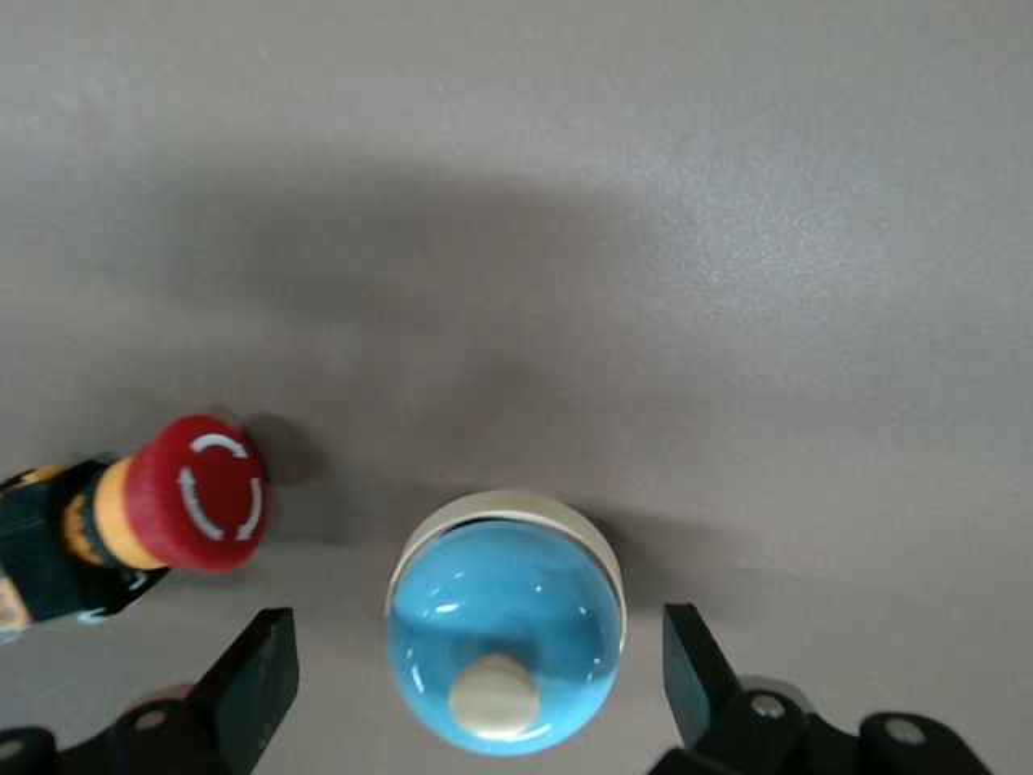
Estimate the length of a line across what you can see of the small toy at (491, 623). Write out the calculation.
True span ≈ 5.7 cm
Edges: (388, 623), (625, 623)
Span in pixels = 625 - 388 = 237 px
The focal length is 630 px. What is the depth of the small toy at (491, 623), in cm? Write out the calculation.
Distance = focal length * true span / span in pixels = 630 * 5.7 / 237 = 15.2 cm
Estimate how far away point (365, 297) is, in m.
0.16
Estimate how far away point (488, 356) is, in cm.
16.0
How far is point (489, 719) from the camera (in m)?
0.14
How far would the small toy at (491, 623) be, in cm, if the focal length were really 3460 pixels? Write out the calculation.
Distance = focal length * true span / span in pixels = 3460 * 5.7 / 237 = 83.2 cm
